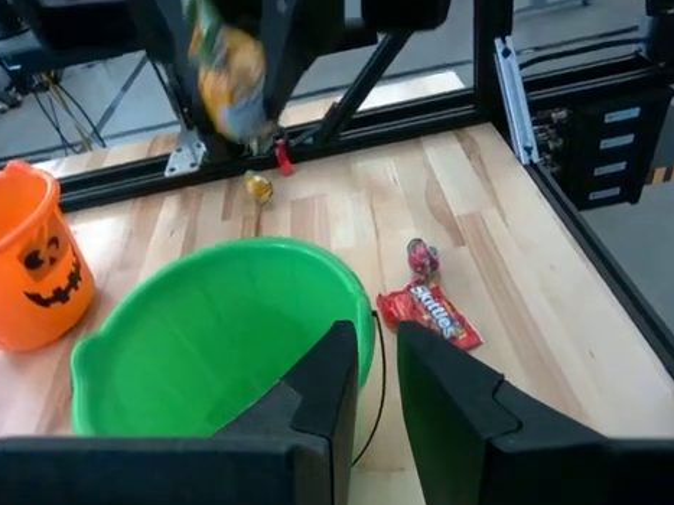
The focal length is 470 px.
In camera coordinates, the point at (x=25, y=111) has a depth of 3.534 m.
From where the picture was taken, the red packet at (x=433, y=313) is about 0.390 m away.
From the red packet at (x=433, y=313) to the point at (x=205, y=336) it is 0.184 m.
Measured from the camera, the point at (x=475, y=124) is 0.616 m away.
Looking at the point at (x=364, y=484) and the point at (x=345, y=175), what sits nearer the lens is the point at (x=364, y=484).
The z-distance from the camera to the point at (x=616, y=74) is 0.615 m.
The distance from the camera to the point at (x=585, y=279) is 0.401 m.
